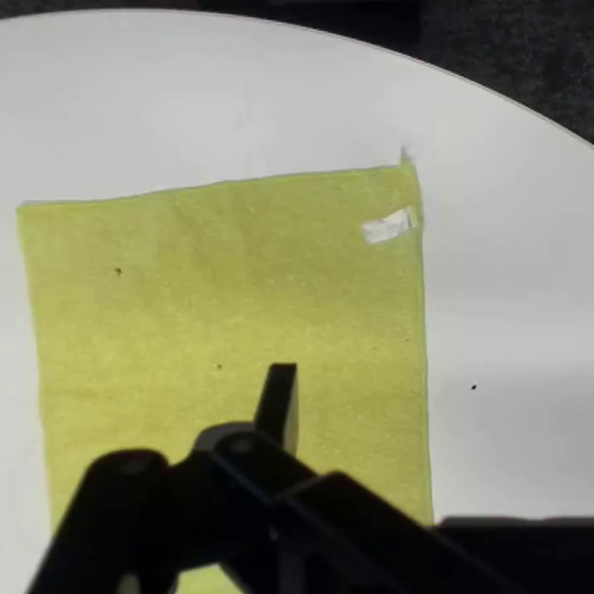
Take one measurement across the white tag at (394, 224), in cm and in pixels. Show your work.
True size ~ 4.0 cm
Edges: (363, 235), (414, 218)
Size in the image = sqrt((414 - 363)**2 + (235 - 218)**2) = 54 px
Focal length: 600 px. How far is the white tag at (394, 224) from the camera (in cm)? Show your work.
Distance = focal length * true size / size in the image = 600 * 4.0 / 54 = 44.4 cm
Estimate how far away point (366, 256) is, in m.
0.45
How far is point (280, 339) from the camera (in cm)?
46.8
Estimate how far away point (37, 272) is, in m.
0.48
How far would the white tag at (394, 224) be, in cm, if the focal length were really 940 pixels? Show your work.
Distance = focal length * true size / size in the image = 940 * 4.0 / 54 = 69.6 cm
